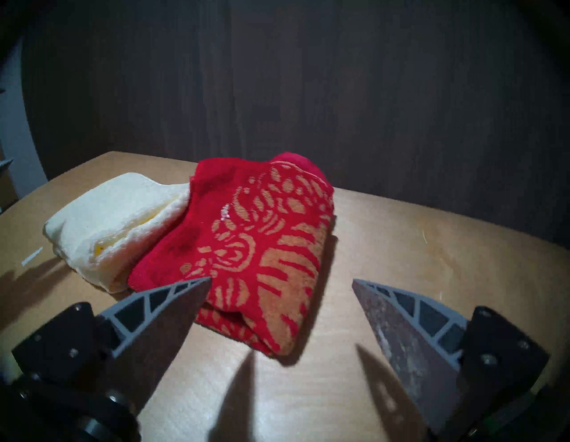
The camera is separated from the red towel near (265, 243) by 184 mm.
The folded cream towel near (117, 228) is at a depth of 197 mm.
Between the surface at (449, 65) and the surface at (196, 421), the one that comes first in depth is the surface at (196, 421).
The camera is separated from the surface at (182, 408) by 125 mm.
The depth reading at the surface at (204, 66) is 883 mm.
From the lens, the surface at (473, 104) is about 564 mm away.
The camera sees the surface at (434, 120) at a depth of 655 mm.
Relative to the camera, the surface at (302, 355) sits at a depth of 157 mm.
